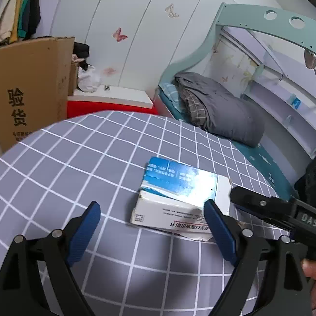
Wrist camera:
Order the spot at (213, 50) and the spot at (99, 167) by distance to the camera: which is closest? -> the spot at (99, 167)
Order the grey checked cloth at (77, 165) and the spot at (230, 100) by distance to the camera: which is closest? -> the grey checked cloth at (77, 165)
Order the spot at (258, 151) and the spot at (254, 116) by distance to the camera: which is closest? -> the spot at (254, 116)
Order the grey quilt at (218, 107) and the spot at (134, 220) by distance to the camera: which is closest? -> the spot at (134, 220)
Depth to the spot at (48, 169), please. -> 5.3in
